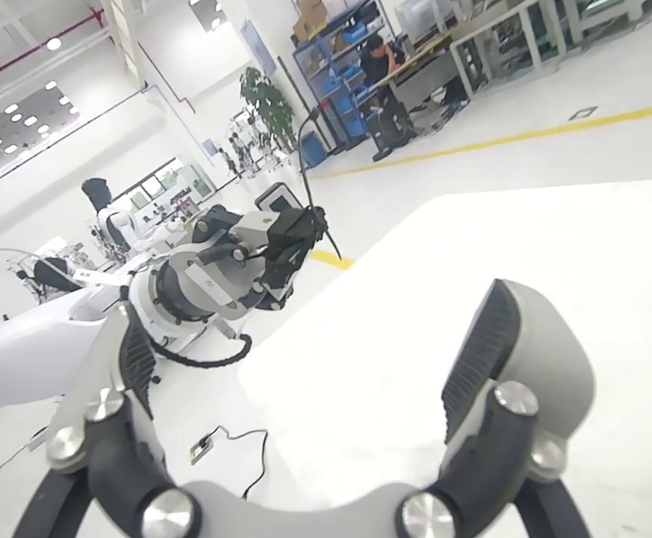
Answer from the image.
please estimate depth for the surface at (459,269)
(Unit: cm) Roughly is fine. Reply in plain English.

Along the camera's viewing axis, the surface at (459,269) is 55 centimeters out.

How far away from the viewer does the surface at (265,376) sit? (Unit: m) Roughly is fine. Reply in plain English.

Relative to the camera, the surface at (265,376) sits at a depth of 0.58 meters.

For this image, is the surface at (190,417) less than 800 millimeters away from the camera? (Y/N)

N

